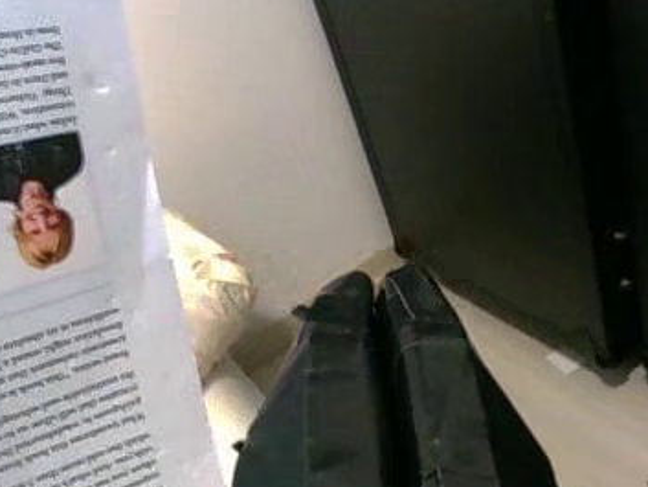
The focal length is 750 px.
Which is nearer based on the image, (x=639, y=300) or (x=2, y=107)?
(x=2, y=107)

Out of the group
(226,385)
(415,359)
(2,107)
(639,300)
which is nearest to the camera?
(415,359)

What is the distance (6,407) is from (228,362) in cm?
55.2

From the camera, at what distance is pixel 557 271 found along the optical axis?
37.36 inches

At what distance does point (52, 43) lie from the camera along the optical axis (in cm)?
17.7

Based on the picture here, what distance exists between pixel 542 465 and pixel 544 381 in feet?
3.53

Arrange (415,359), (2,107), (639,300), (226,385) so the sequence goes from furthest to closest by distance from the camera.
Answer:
(639,300) > (226,385) > (2,107) > (415,359)

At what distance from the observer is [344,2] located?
99.8 cm

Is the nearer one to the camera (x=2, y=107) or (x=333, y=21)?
(x=2, y=107)

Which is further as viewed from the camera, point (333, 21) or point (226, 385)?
point (333, 21)

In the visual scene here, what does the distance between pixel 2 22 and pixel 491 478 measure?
0.15 metres

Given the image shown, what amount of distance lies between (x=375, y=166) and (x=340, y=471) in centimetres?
114.7

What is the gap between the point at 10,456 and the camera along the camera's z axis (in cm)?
18.8

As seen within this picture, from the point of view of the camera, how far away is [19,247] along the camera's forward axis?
0.18m

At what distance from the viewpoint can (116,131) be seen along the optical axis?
0.620 feet

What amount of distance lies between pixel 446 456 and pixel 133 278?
144 millimetres

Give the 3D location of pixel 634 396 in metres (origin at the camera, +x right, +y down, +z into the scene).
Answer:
(0.419, 0.205, 1.031)

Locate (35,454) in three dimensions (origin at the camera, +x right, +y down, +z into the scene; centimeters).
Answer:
(-7.5, 5.4, 19.2)

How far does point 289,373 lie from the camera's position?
81 mm

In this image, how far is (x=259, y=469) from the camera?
7.3 cm

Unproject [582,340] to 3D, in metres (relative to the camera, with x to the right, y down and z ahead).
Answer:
(0.339, 0.127, 0.995)

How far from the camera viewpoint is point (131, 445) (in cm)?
20.5
